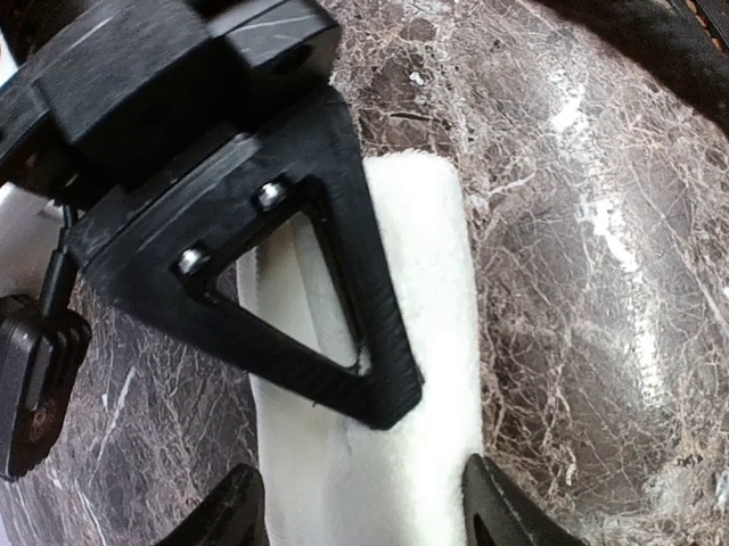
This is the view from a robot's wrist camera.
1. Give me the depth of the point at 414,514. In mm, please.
85 millimeters
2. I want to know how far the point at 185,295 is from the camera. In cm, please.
7.1 centimeters
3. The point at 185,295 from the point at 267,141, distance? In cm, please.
3.3 centimeters
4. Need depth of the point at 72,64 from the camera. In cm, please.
4.1 centimeters
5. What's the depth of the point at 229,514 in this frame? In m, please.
0.066 meters
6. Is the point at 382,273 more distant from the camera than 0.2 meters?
nope
